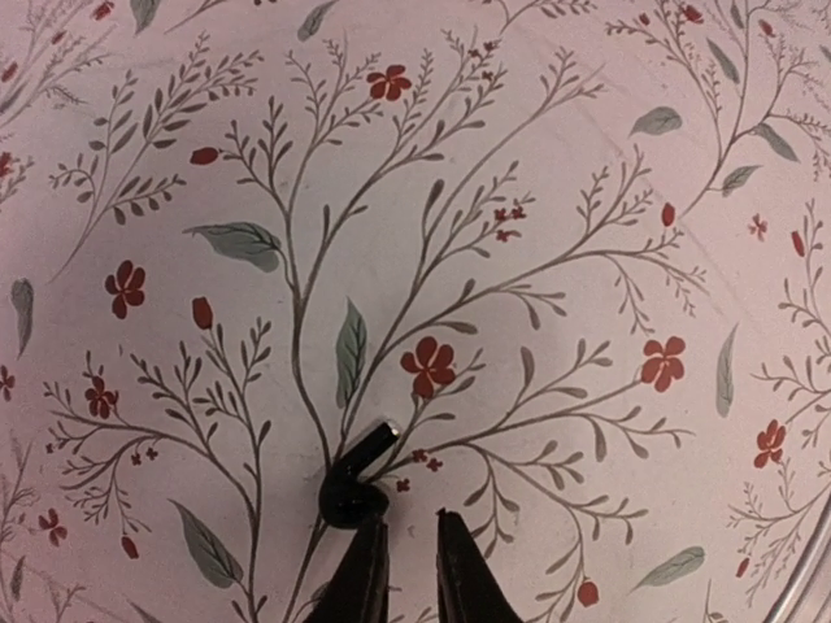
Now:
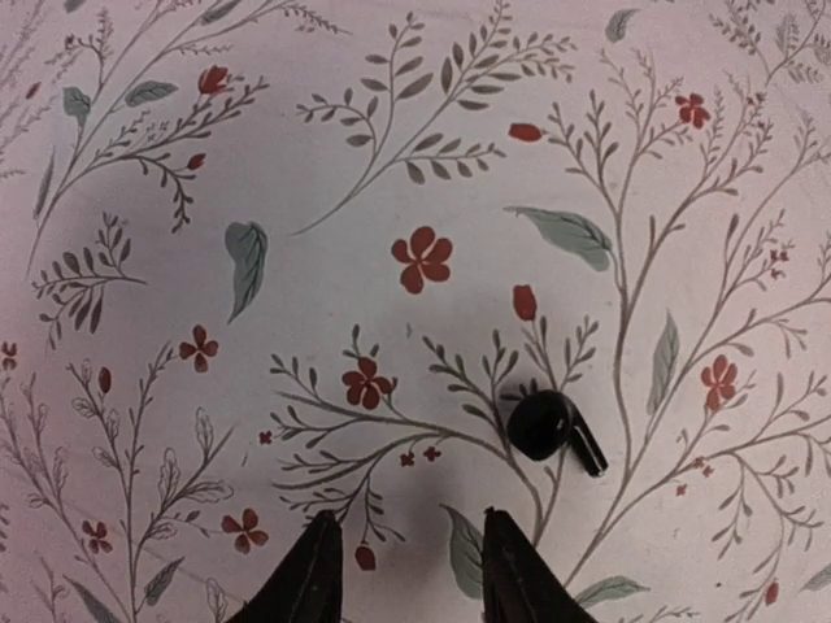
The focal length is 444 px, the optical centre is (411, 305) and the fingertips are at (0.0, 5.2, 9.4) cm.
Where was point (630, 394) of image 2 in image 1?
[315, 388]
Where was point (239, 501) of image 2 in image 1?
[44, 503]
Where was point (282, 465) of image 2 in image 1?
[62, 470]
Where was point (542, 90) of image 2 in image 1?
[224, 111]
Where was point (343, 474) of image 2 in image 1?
[98, 474]
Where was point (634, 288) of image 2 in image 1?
[306, 283]
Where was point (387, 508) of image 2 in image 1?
[132, 502]
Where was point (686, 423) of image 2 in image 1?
[391, 414]
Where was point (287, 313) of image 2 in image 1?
[48, 347]
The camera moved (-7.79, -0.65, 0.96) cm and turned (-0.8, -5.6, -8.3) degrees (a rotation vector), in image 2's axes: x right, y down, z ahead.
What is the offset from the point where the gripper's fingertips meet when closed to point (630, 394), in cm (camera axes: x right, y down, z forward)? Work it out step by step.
In image 1: (315, 388)
Lens distortion: too large to triangulate
Depth ≈ 11.0 cm
Right of the camera ≈ 6.0 cm
Down from the camera ≈ 2.4 cm
Offset = (right, down, depth) - fingertips = (6.0, 2.4, 11.0) - (0.0, 5.2, 9.4) = (6.0, -2.8, 1.6) cm
If I closed now, would that point be between the fingertips? no
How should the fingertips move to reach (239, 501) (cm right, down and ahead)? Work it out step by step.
In image 1: (44, 503)
Lens distortion: too large to triangulate
Depth ≈ 11.2 cm
Right of the camera ≈ -4.9 cm
Down from the camera ≈ 5.6 cm
Offset = (right, down, depth) - fingertips = (-4.9, 5.6, 11.2) - (0.0, 5.2, 9.4) = (-4.9, 0.4, 1.8) cm
If I closed now, would that point be between the fingertips? maybe
